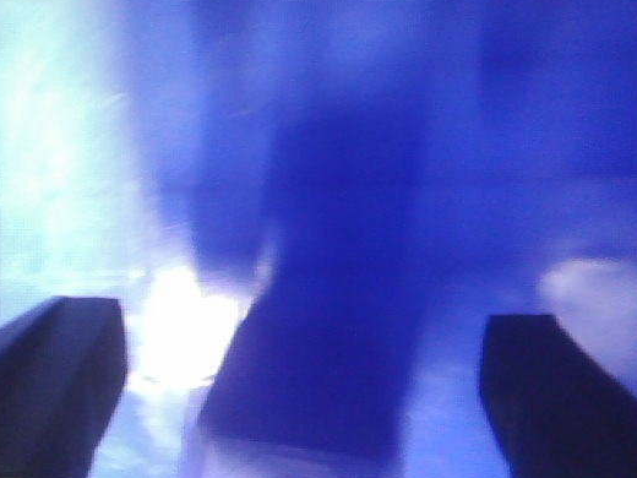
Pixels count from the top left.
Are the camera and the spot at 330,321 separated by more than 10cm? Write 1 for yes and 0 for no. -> 1
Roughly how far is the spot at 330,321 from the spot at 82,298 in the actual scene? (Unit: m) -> 0.099m or so.
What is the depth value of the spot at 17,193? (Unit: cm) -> Its depth is about 17.4cm.
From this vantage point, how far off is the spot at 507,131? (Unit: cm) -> Estimated at 17.0cm.
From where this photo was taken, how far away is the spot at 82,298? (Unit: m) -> 0.107m from the camera.
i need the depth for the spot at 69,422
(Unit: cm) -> The depth is 8.7cm.
